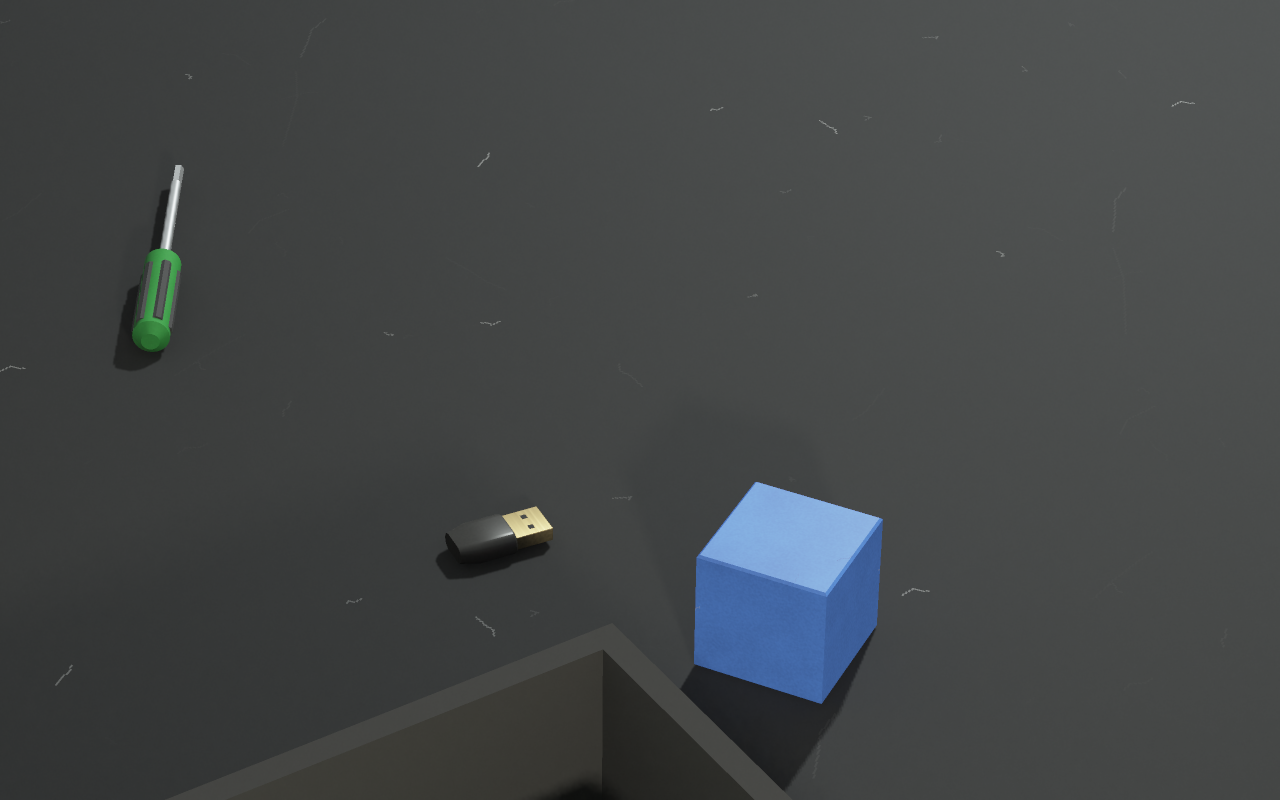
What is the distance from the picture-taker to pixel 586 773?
1016 millimetres

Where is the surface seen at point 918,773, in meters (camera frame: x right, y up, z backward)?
(0.076, -0.102, -1.072)

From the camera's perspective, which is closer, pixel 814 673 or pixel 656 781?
pixel 656 781

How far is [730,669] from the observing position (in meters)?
1.103

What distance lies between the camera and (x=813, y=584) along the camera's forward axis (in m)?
1.076

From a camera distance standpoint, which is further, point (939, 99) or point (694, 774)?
point (939, 99)

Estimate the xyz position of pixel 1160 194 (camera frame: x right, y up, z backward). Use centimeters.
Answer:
(17.5, 6.9, -131.6)

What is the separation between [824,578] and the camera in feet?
3.537

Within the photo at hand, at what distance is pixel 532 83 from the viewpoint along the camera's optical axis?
1.371m

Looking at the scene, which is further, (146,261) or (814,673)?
(146,261)

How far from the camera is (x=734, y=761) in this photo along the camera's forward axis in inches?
37.81

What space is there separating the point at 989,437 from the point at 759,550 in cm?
13.8

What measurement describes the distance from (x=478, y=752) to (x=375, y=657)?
0.127 metres

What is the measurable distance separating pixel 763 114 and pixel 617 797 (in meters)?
0.398

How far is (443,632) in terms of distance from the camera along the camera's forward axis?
1120 millimetres

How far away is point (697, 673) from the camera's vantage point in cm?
110.6

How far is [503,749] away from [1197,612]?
241 millimetres
